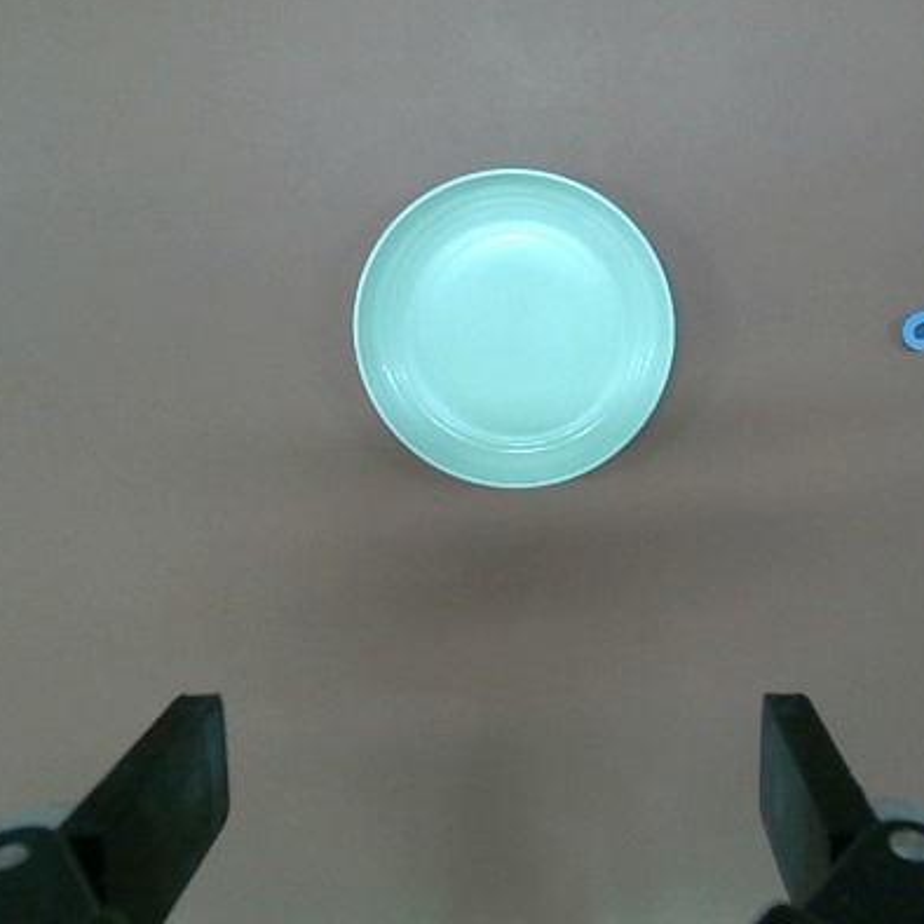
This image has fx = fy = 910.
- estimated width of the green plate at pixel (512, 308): 196 mm
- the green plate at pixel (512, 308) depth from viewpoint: 577 mm
